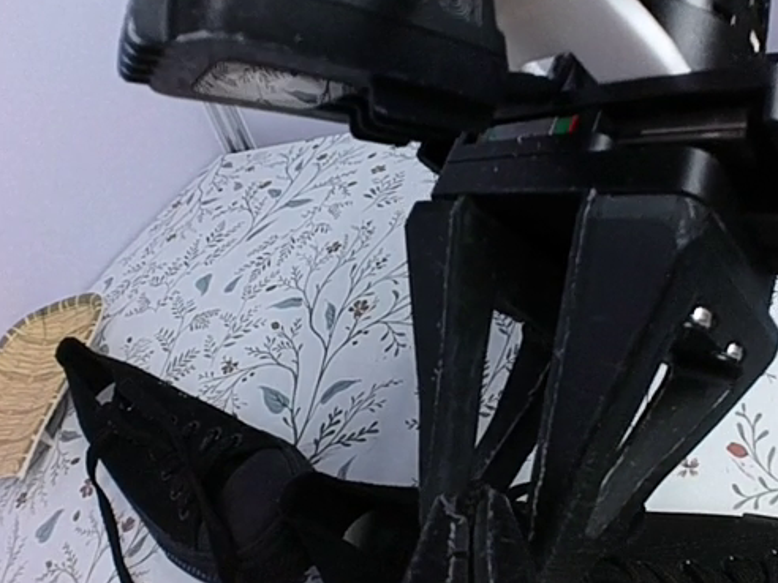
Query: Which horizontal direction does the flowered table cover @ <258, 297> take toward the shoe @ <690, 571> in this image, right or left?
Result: Right
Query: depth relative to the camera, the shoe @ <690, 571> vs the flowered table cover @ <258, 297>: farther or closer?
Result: Closer
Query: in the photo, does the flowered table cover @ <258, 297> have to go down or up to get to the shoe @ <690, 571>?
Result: Down
